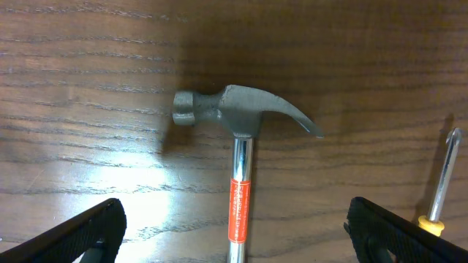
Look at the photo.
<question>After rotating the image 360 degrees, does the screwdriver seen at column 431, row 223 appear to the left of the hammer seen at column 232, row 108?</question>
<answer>no</answer>
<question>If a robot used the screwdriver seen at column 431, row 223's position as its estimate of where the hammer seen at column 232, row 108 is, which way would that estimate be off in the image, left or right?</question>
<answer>right</answer>
